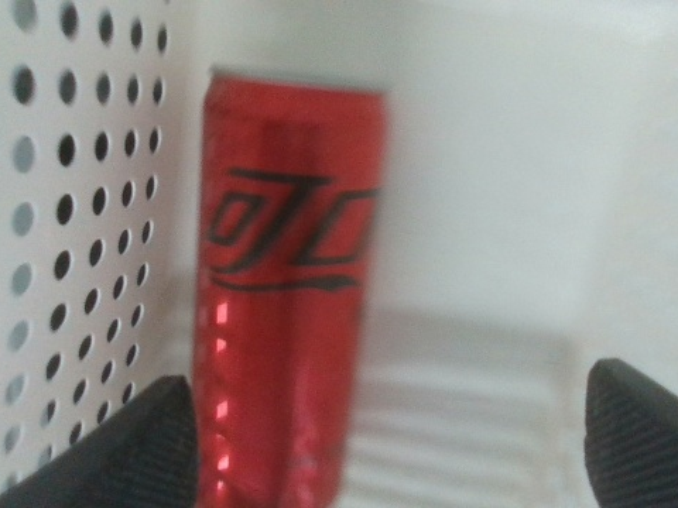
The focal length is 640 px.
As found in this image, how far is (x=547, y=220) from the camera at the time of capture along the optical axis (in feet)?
0.743

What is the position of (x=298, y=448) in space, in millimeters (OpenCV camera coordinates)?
(-13, 66, 217)

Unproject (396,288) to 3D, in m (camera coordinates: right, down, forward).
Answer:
(0.021, 0.013, 0.236)

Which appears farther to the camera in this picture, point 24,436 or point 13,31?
point 24,436

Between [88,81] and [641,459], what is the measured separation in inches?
6.19

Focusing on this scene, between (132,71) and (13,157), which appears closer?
(13,157)

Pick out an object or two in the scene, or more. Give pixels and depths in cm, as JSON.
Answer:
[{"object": "red soda can", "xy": [290, 282], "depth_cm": 20.2}]

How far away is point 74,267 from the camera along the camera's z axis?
0.187 metres

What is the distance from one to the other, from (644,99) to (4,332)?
0.207 meters

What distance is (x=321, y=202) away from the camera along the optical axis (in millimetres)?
196

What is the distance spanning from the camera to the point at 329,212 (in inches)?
7.80

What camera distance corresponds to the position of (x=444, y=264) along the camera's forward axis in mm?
232

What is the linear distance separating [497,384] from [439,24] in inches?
5.22

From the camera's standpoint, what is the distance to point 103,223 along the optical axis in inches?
7.72

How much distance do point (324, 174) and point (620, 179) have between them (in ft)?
0.353

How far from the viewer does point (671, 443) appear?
0.088 metres

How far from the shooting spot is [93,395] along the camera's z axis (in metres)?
0.211

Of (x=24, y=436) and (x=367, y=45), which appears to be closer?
(x=24, y=436)
